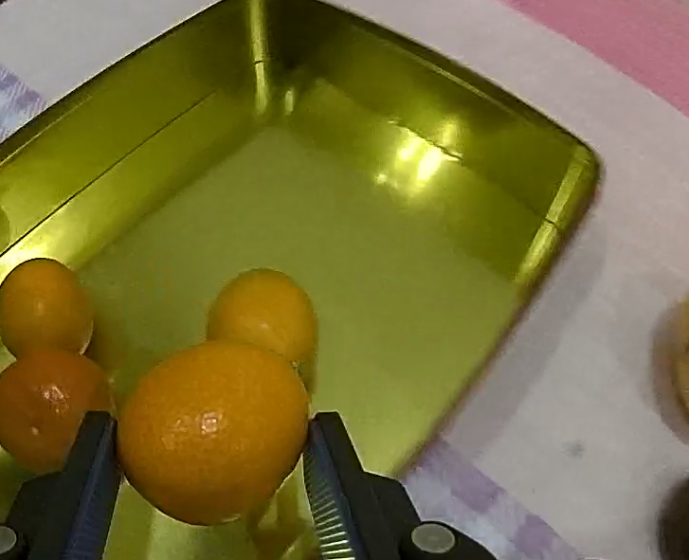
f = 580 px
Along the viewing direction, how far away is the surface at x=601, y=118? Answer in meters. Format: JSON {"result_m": 0.267}
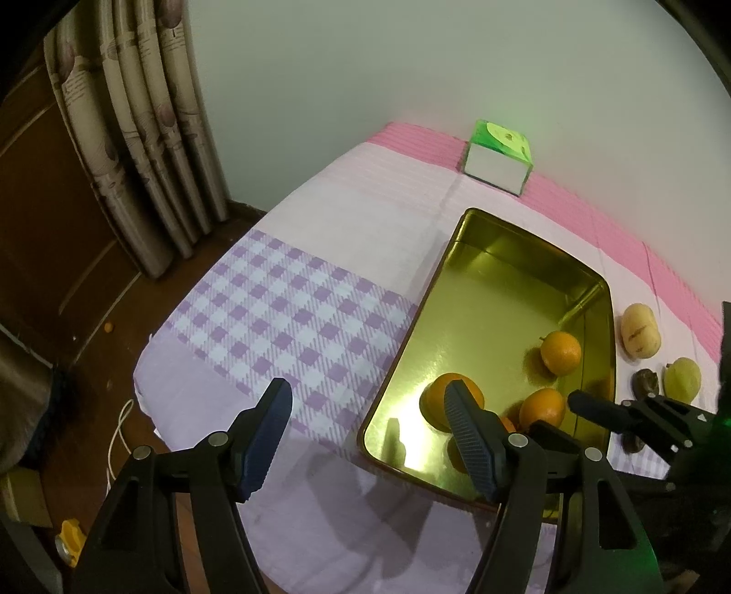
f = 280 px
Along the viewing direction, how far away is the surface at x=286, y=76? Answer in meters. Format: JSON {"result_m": 0.450}
